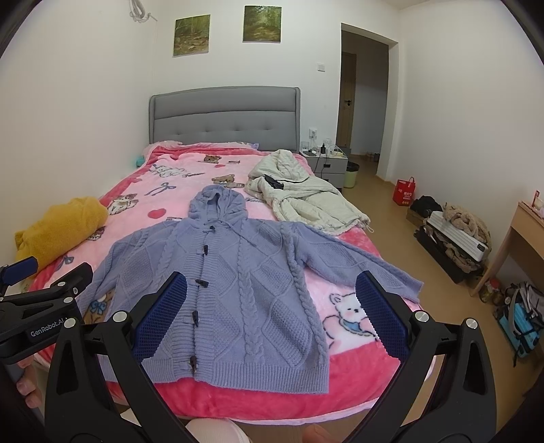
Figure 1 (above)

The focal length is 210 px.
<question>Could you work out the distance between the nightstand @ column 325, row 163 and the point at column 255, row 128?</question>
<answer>0.79 m.</answer>
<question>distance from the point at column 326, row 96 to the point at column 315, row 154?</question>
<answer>0.76 m.</answer>
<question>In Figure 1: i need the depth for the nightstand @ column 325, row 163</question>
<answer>2.02 m.</answer>
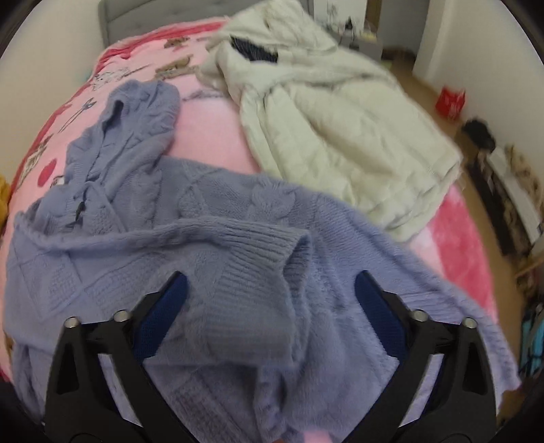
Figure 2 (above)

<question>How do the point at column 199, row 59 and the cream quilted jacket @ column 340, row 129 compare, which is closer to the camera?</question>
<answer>The cream quilted jacket @ column 340, row 129.</answer>
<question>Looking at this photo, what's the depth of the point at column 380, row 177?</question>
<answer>0.18 m.</answer>
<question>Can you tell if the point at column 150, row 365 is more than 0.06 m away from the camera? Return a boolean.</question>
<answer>True</answer>
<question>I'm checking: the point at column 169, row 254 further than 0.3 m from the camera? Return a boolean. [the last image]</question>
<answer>False</answer>
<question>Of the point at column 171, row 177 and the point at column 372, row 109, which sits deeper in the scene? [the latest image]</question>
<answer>The point at column 372, row 109.</answer>
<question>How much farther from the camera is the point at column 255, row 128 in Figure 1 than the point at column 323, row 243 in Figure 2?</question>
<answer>1.83 m.</answer>
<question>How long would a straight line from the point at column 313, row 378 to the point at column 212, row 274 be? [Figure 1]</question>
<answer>0.36 m.</answer>
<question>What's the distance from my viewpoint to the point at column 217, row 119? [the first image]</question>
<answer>1.90 m.</answer>
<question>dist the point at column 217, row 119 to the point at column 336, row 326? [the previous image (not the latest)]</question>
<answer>2.04 m.</answer>
